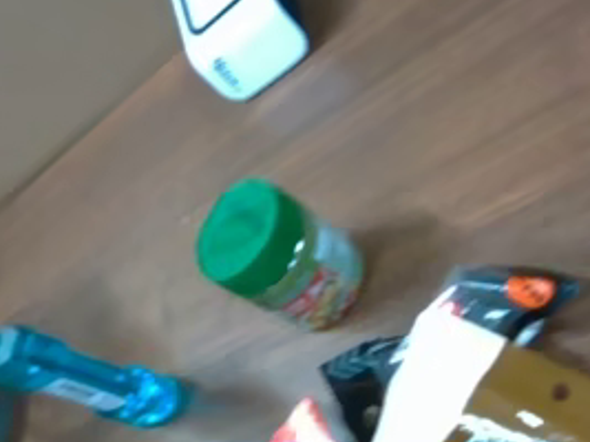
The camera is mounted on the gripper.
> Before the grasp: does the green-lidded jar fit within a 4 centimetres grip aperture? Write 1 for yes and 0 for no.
0
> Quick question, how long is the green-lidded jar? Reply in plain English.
Somewhere around 9.8 centimetres.
